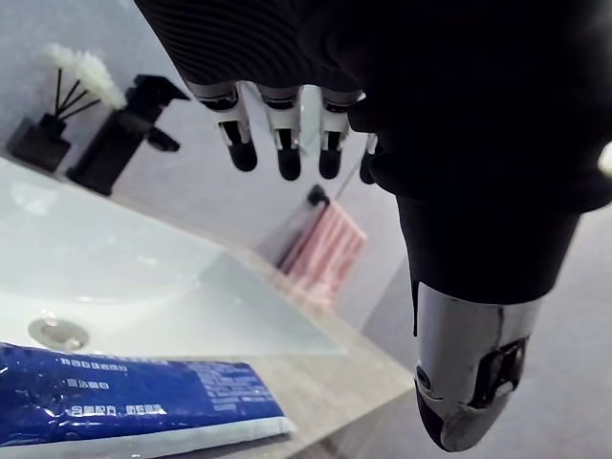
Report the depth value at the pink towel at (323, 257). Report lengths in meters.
0.884 meters

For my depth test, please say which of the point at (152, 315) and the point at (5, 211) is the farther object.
The point at (152, 315)

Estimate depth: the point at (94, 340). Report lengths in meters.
0.335 meters

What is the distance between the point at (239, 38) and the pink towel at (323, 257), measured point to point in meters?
0.822 meters

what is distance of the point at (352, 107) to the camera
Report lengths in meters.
0.066 meters

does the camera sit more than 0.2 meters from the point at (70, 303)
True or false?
True

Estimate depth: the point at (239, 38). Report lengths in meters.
0.070 meters

